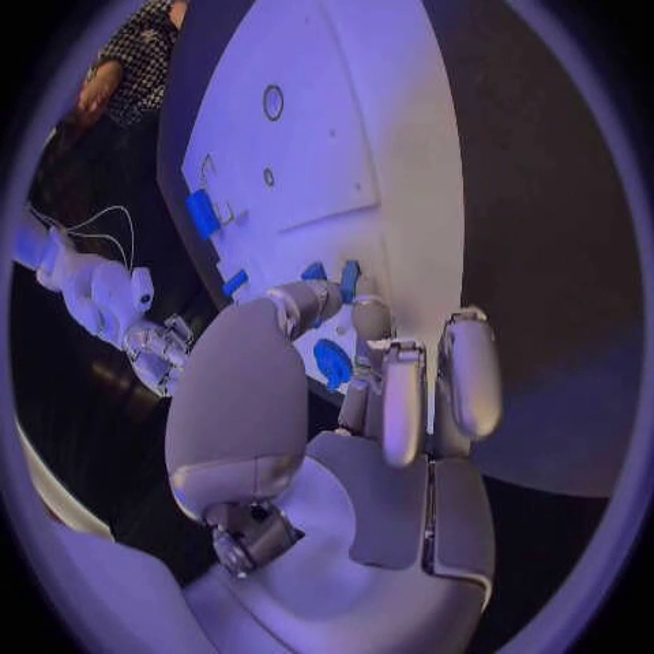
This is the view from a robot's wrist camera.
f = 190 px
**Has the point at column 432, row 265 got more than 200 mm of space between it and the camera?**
No

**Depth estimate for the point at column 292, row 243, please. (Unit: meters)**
0.169

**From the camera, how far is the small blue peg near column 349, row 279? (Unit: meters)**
0.131

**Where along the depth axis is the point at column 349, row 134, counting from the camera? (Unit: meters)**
0.086

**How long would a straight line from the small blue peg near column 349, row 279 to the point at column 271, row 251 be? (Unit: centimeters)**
10.9

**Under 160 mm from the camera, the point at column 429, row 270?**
Yes

